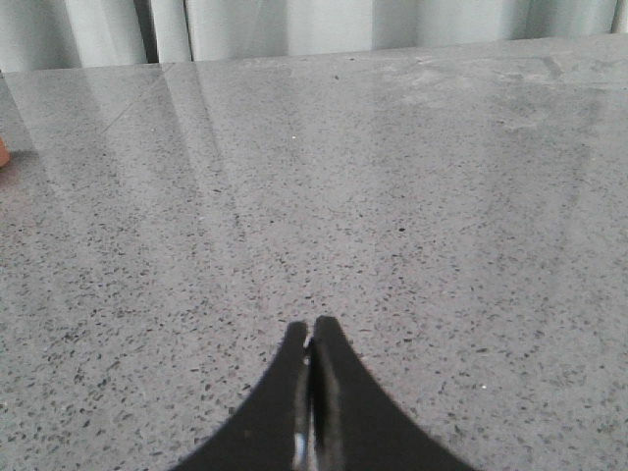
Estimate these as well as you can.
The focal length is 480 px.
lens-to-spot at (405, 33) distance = 24.0 inches.
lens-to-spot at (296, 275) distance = 9.4 inches.
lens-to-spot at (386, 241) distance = 10.1 inches.
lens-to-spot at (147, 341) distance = 8.1 inches.
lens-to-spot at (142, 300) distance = 9.0 inches.
